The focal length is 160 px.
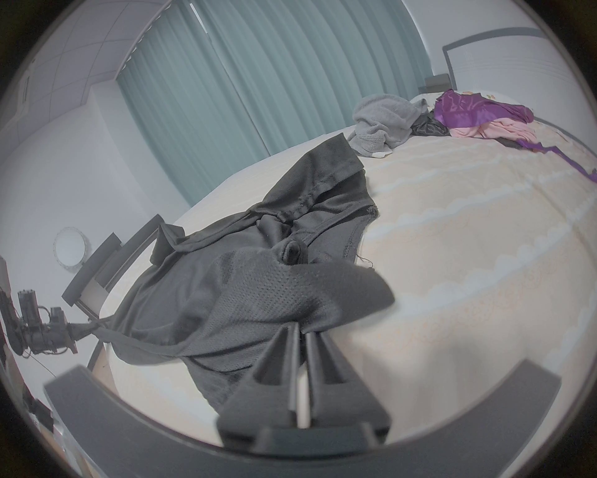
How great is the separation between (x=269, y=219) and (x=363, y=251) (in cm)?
12.2

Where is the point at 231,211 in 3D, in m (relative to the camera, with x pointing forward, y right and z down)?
(0.380, -0.166, -0.069)

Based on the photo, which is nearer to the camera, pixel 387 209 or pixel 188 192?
pixel 387 209

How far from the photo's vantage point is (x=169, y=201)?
192.7cm

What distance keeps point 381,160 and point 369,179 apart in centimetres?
8.4

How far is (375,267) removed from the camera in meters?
0.113

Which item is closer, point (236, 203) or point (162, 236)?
point (162, 236)

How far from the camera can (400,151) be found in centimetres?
26.5

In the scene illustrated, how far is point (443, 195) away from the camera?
0.132 metres

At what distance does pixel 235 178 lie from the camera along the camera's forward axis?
99.0 cm

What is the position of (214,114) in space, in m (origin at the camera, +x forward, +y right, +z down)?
(1.265, -0.852, -1.268)

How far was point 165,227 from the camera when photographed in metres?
0.310

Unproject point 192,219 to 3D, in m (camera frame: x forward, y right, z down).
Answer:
(0.553, -0.407, -0.075)

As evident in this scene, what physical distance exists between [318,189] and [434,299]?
0.518 ft

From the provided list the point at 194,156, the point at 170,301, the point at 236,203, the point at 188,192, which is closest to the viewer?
the point at 170,301

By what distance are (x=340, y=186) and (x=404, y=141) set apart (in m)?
0.291

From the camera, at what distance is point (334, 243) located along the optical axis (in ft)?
0.485

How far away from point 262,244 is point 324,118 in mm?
1471

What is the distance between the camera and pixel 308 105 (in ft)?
3.712

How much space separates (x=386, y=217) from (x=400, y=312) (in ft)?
0.311

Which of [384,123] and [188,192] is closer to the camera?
[384,123]

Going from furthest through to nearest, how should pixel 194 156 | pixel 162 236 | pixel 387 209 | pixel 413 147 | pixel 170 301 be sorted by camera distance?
pixel 194 156
pixel 162 236
pixel 413 147
pixel 170 301
pixel 387 209

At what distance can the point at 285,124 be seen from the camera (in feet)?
4.180
